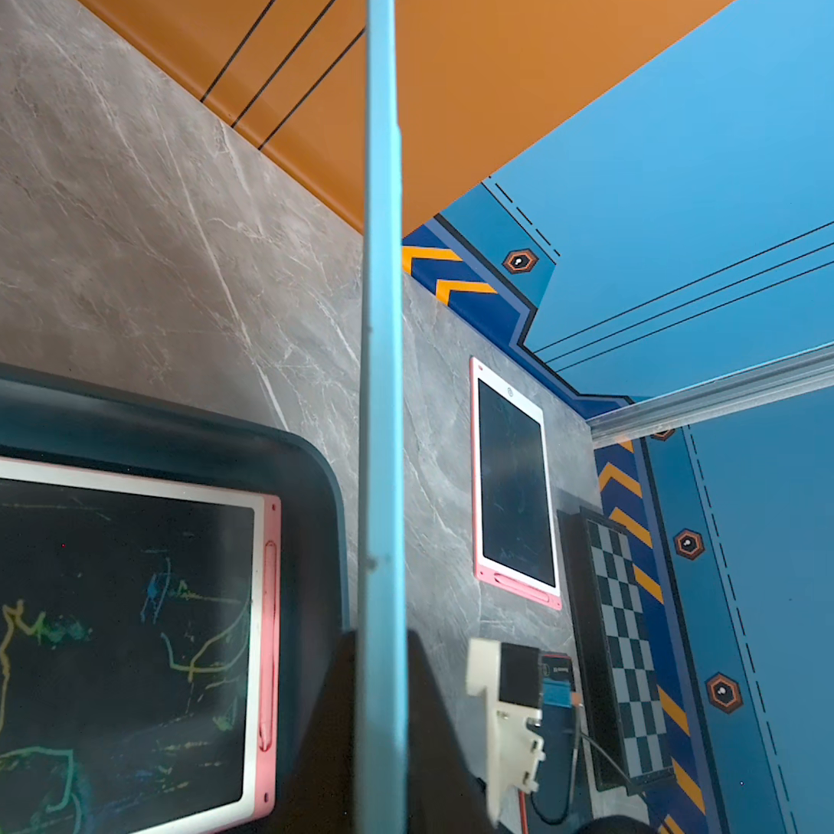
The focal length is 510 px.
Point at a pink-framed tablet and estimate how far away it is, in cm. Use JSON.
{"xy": [517, 564], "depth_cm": 64.8}
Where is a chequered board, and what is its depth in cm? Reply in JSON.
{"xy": [629, 653], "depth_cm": 71.1}
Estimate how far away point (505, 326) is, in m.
0.81
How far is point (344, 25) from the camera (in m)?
0.48
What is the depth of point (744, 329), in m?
0.78
